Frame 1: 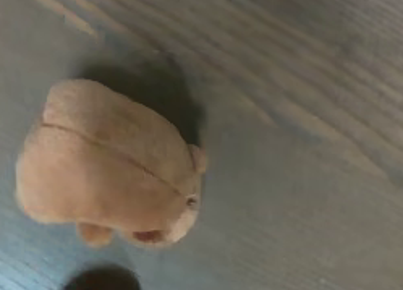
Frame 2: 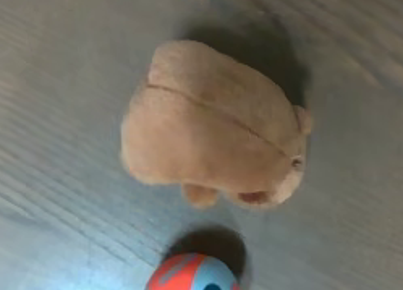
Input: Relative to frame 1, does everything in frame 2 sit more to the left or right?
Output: right
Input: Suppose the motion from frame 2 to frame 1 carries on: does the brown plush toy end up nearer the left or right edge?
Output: left
